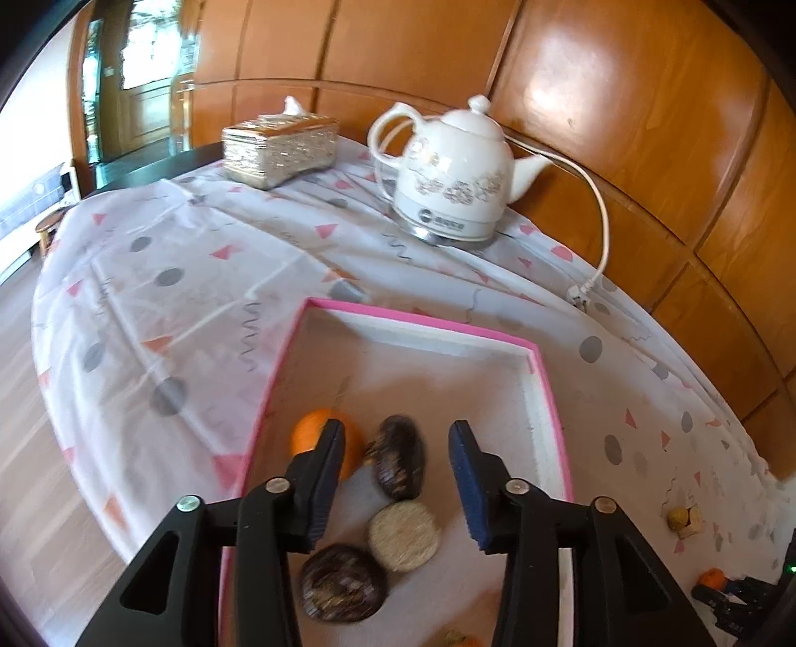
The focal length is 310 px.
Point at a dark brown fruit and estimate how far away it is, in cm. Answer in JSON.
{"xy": [399, 463], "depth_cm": 13.8}
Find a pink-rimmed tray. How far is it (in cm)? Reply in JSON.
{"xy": [545, 383], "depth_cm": 21.2}
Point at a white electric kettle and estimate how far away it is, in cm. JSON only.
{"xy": [453, 187], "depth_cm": 31.1}
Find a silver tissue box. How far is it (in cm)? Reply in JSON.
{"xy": [279, 147], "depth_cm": 35.7}
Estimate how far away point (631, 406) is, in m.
0.27
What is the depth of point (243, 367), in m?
0.20
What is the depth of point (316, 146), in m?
0.41
